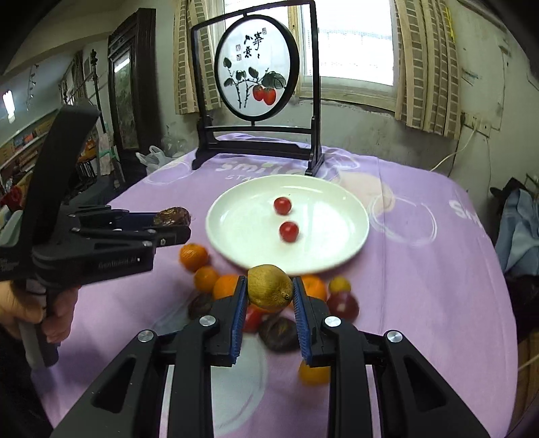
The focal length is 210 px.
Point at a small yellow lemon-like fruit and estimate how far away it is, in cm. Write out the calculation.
Location: (269, 286)
Opposite edges: (247, 289), (293, 289)
Apparent span = 293 - 247 = 46 px
Actual span ≈ 2.5 cm
Distance from the camera = focal length * actual span / apparent span = 210 * 2.5 / 46 = 11.4 cm
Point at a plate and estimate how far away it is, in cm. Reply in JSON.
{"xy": [235, 229], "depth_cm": 33.5}
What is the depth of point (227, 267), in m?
0.28
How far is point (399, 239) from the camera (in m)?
0.29
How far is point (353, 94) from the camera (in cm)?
82.0
